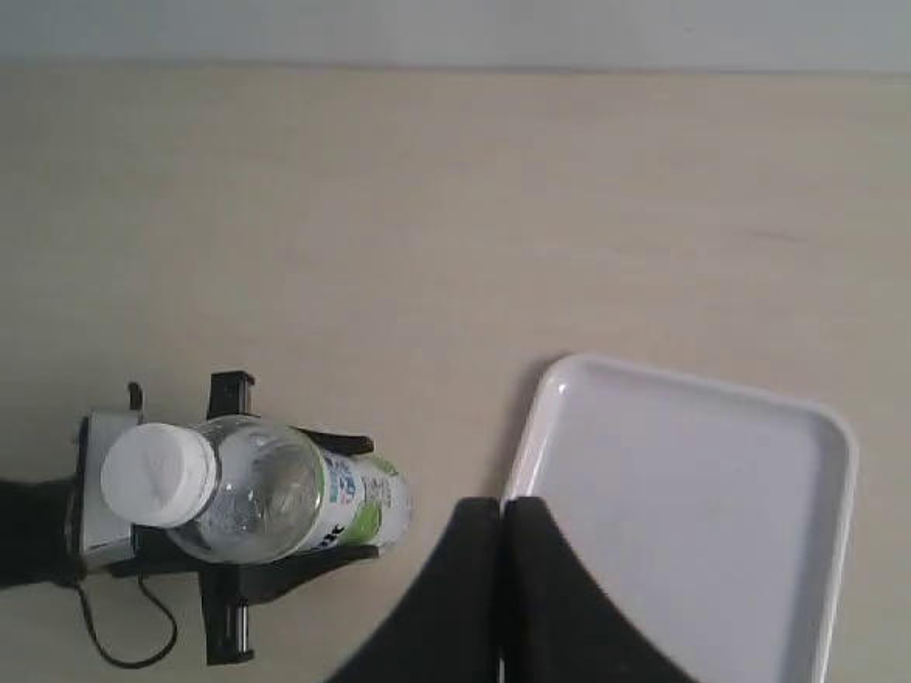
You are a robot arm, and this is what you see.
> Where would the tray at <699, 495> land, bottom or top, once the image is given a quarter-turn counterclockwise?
Top
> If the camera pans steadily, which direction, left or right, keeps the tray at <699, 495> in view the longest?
Right
